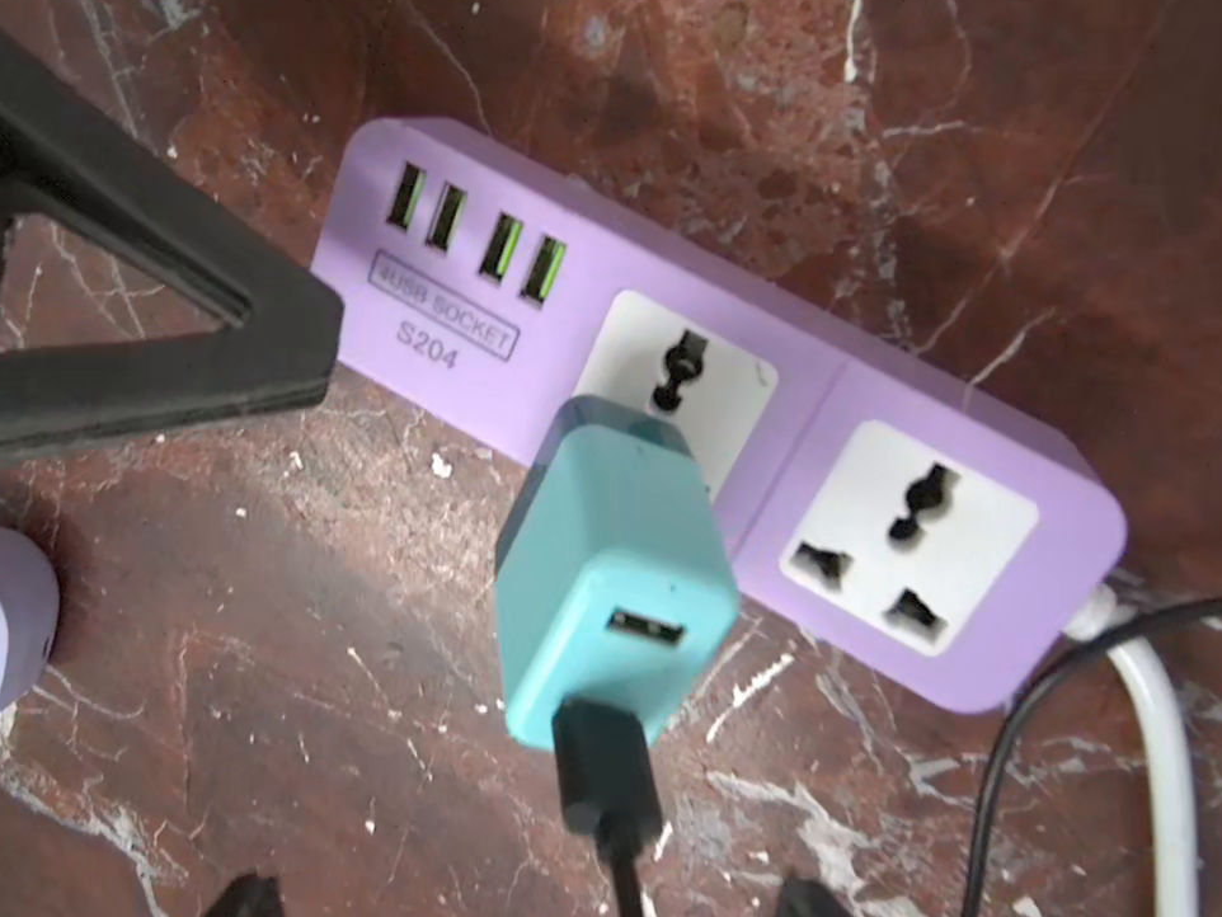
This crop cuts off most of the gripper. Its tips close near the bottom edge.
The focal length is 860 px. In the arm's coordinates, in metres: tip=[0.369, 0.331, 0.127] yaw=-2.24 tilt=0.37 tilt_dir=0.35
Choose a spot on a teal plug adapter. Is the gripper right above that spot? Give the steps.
Teal plug adapter: pixel (620, 601)
Going straight down, the gripper lands at: (593, 740)
Offset right in the picture: about 0.001 m
Offset up in the picture: about 0.018 m
Picture right, in the arm's axes = (cos(yaw), sin(yaw)) = (cos(-2.24), sin(-2.24)) = (-0.620, -0.784)
Picture up, in the arm's axes = (-sin(yaw), cos(yaw)) = (0.784, -0.620)
Move = offset right * picture right + offset up * picture up = 0.001 * (-0.620, -0.784) + 0.018 * (0.784, -0.620) = (0.013, -0.012) m
Target = tip + move = (0.369, 0.331) + (0.013, -0.012) = (0.382, 0.319) m
Length of the move = sqrt(0.013^2 + (-0.012)^2) = 0.018 m
Lined up (within 0.02 m)? 0.018 < 0.02, so yes
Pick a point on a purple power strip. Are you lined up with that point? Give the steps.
Purple power strip: pixel (485, 352)
Going straight down, the gripper lands at: (593, 740)
Offset right in the picture: about -0.037 m
Offset up in the picture: about 0.041 m
Picture right, in the arm's axes = (cos(yaw), sin(yaw)) = (cos(-2.24), sin(-2.24)) = (-0.620, -0.784)
Picture up, in the arm's axes = (-sin(yaw), cos(yaw)) = (0.784, -0.620)
Move = offset right * picture right + offset up * picture up = -0.037 * (-0.620, -0.784) + 0.041 * (0.784, -0.620) = (0.055, 0.004) m
Target = tip + move = (0.369, 0.331) + (0.055, 0.004) = (0.424, 0.335) m
Length of the move = sqrt(0.055^2 + 0.004^2) = 0.055 m
Lined up (within 0.02 m)? 0.055 >= 0.02, so no
